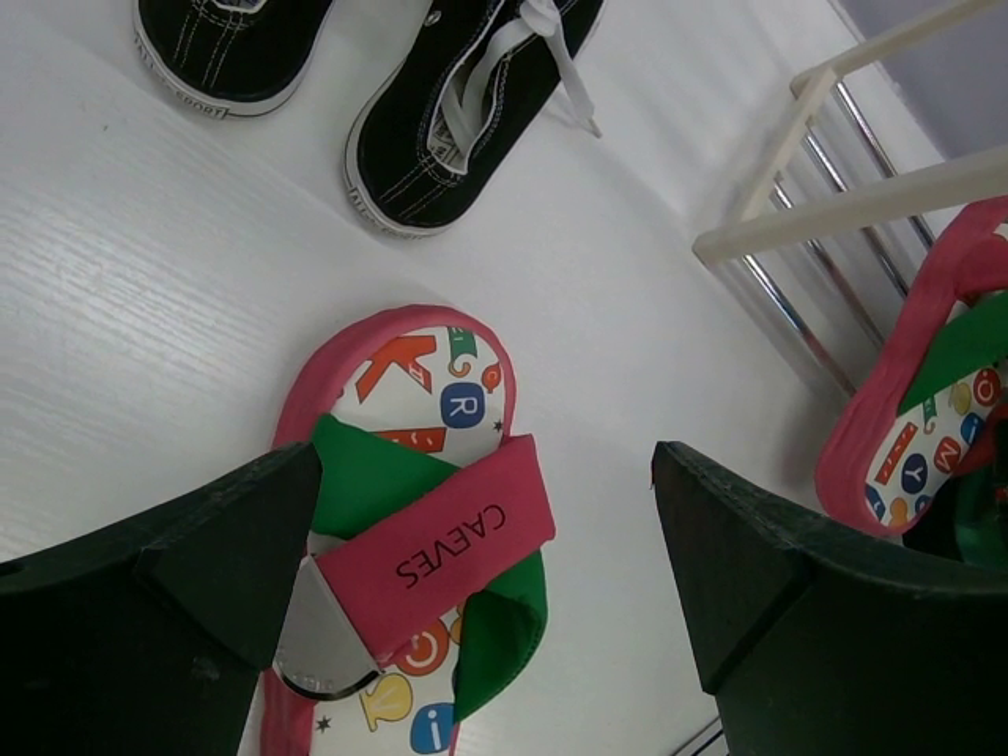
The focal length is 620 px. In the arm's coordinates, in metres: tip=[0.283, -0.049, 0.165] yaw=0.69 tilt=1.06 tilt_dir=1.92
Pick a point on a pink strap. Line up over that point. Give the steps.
Pink strap: pixel (415, 566)
Where the gripper would land: (351, 446)
Gap right in the image ≈ 0.016 m
Gap up in the image ≈ -0.045 m
Image right, in the arm's axes = (cos(yaw), sin(yaw)) = (cos(0.69), sin(0.69)) = (0.771, 0.637)
Image up, in the arm's axes = (-sin(yaw), cos(yaw)) = (-0.637, 0.771)
Move = gap right × image right + gap up × image up = 0.016 × (0.771, 0.637) + (-0.045) × (-0.637, 0.771) = (0.041, -0.025) m
Goal = tip + move = (0.283, -0.049) + (0.041, -0.025) = (0.324, -0.074) m
Distance to move = √(0.041² + (-0.025)²) = 0.048 m
Already lined up (within 0.02 m)? 0.048 ≥ 0.02, so no
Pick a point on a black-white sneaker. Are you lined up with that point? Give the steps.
Black-white sneaker: pixel (229, 55)
Where the gripper would land: (351, 446)
Gap right in the image ≈ -0.050 m
Gap up in the image ≈ 0.146 m
Image right, in the arm's axes = (cos(yaw), sin(yaw)) = (cos(0.69), sin(0.69)) = (0.771, 0.637)
Image up, in the arm's axes = (-sin(yaw), cos(yaw)) = (-0.637, 0.771)
Move = gap right × image right + gap up × image up = -0.050 × (0.771, 0.637) + 0.146 × (-0.637, 0.771) = (-0.132, 0.081) m
Goal = tip + move = (0.283, -0.049) + (-0.132, 0.081) = (0.151, 0.032) m
Distance to move = √((-0.132)² + 0.081²) = 0.155 m
Lined up (within 0.02 m)? 0.155 ≥ 0.02, so no
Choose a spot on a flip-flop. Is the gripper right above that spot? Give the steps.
Flip-flop: pixel (403, 402)
Where the gripper would land: (351, 446)
Gap right in the image ≈ 0.025 m
Gap up in the image ≈ 0.018 m
Image right, in the arm's axes = (cos(yaw), sin(yaw)) = (cos(0.69), sin(0.69)) = (0.771, 0.637)
Image up, in the arm's axes = (-sin(yaw), cos(yaw)) = (-0.637, 0.771)
Move = gap right × image right + gap up × image up = 0.025 × (0.771, 0.637) + 0.018 × (-0.637, 0.771) = (0.008, 0.030) m
Goal = tip + move = (0.283, -0.049) + (0.008, 0.030) = (0.291, -0.019) m
Distance to move = √(0.008² + 0.030²) = 0.031 m
Lined up (within 0.02 m)? 0.031 ≥ 0.02, so no
